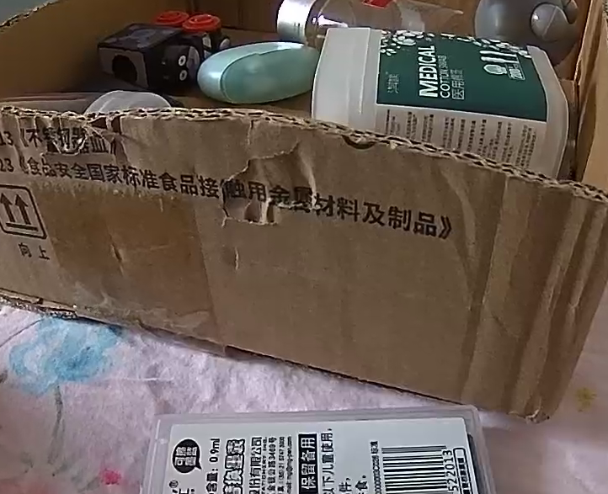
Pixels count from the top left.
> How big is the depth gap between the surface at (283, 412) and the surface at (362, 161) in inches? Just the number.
1.5
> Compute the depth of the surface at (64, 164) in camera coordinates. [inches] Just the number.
6.3
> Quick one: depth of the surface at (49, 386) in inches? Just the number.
7.2
